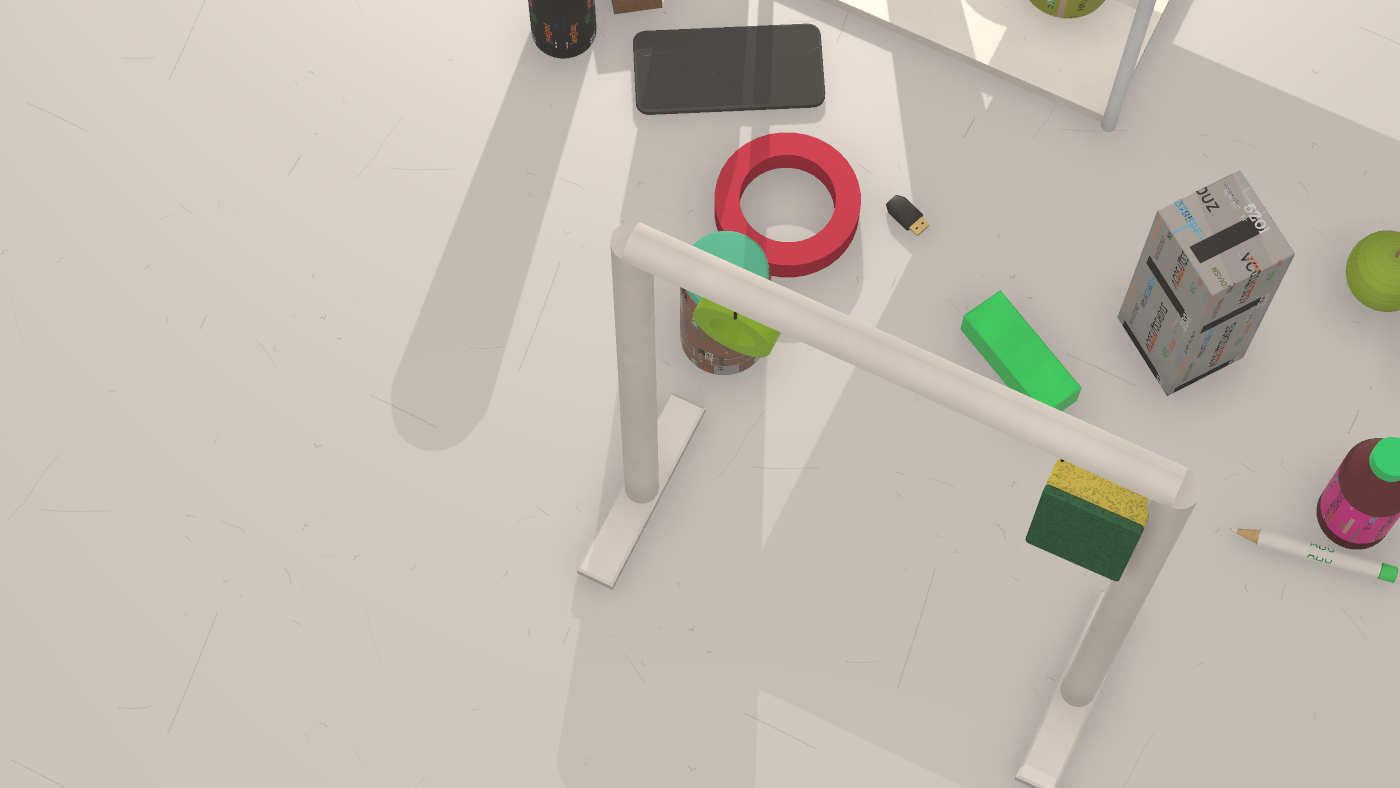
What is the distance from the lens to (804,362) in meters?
2.193

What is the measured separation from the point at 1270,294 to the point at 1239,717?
1.034 ft

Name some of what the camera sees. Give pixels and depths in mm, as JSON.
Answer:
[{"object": "sponge", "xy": [1088, 520], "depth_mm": 1709}, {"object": "marker", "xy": [1320, 554], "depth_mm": 2127}]

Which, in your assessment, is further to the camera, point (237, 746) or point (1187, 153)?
point (1187, 153)

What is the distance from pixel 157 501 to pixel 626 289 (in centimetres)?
56.0

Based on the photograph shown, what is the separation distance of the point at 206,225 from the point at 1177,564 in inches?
31.65

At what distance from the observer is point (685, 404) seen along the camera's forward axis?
2167 mm

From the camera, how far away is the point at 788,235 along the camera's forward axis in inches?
87.88

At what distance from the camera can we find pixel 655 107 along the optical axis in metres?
2.263

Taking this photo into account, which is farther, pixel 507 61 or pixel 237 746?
pixel 507 61

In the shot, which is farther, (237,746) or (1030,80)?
(1030,80)

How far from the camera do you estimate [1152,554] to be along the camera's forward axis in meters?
1.740

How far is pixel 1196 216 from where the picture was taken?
79.49 inches

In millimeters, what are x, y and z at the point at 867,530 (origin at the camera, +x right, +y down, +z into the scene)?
(128, 104, 2144)

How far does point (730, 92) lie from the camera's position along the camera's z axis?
89.29 inches

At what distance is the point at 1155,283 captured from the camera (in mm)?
2093

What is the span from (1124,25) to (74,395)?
889 mm

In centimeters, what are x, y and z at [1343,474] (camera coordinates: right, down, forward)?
(47.2, 5.9, 206.6)
